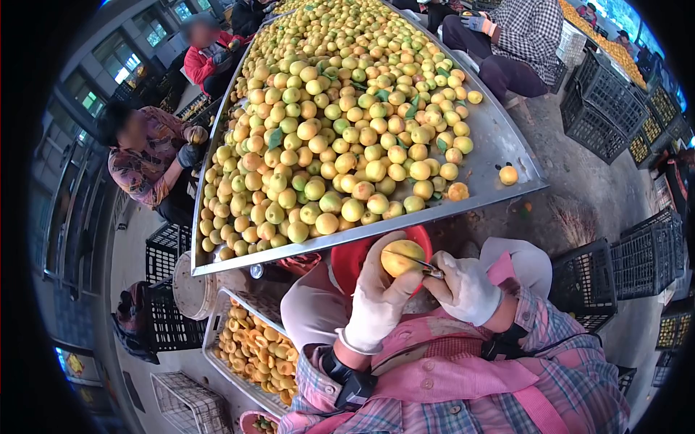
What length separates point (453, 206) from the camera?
455 mm

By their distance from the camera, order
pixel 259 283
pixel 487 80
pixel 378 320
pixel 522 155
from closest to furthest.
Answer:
1. pixel 378 320
2. pixel 522 155
3. pixel 487 80
4. pixel 259 283

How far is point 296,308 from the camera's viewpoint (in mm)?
415

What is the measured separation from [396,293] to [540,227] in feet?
3.198

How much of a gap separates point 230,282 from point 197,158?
1.727 ft

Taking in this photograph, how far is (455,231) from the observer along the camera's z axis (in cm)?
86.7

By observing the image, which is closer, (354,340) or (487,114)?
(354,340)

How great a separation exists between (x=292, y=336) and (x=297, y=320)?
1.83 inches

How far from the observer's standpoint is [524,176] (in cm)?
49.3

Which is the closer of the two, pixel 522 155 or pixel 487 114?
pixel 522 155

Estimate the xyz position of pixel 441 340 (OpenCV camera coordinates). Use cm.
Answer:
(13.5, 21.6, 33.8)

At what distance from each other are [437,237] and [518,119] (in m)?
0.951

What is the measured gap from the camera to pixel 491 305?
0.800ft

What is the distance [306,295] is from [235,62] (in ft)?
6.202

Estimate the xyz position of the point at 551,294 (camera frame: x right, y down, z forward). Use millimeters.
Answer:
(825, 337, 685)

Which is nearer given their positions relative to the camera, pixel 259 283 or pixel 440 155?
pixel 440 155

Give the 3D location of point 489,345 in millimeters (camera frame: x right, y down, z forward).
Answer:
(184, 189, 252)

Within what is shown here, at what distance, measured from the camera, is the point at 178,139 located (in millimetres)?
694

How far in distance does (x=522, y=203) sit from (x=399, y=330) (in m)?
0.820

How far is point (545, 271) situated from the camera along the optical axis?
34.6 cm

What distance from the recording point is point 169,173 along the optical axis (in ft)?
2.035

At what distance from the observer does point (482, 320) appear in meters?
0.245

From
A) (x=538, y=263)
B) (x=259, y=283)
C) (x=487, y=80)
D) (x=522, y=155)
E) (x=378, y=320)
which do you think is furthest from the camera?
(x=259, y=283)
